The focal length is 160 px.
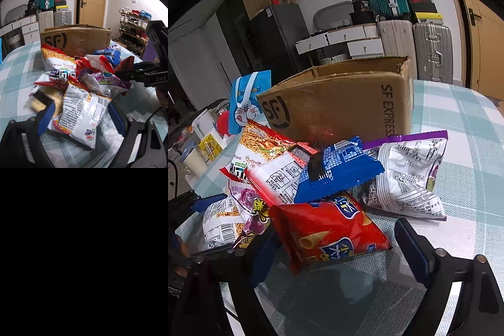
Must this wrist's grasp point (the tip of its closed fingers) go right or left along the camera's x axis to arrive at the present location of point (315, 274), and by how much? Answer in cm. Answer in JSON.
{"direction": "left", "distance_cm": 2.5}

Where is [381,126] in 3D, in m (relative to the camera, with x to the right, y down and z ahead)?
(0.051, -0.047, 0.170)

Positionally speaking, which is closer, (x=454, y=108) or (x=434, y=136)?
(x=434, y=136)

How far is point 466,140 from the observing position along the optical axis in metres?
0.19

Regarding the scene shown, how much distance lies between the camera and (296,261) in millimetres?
108

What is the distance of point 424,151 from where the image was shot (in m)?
0.12

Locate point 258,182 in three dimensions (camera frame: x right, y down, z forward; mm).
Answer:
(-67, 12, 125)

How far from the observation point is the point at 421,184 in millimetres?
123

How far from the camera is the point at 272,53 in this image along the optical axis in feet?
5.61

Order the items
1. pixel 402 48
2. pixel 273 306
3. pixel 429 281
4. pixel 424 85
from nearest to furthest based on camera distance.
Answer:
pixel 429 281
pixel 273 306
pixel 424 85
pixel 402 48

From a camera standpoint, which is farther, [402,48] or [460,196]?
[402,48]

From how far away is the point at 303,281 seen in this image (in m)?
0.13

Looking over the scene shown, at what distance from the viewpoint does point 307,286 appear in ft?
0.40

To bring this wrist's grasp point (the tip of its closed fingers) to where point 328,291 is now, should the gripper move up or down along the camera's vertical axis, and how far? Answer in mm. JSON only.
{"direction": "down", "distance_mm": 70}

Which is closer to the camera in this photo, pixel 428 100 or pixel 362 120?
pixel 362 120

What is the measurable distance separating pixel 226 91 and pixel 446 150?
3897 mm

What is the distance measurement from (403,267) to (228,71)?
381.8 cm

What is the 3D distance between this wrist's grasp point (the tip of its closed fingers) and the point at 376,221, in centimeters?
4.7

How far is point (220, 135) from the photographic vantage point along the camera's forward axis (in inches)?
26.17

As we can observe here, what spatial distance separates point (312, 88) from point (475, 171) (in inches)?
9.14

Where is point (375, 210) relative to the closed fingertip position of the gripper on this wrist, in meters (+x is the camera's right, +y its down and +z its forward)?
(0.037, 0.001, 0.033)

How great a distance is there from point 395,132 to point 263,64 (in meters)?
2.74

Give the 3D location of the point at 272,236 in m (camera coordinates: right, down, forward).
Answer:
(-0.042, 0.044, 0.091)

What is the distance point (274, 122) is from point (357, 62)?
0.645 feet

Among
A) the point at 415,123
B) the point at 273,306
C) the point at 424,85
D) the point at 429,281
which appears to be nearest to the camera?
the point at 429,281

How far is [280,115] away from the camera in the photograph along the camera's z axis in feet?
0.72

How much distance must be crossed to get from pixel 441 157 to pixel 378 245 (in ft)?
0.31
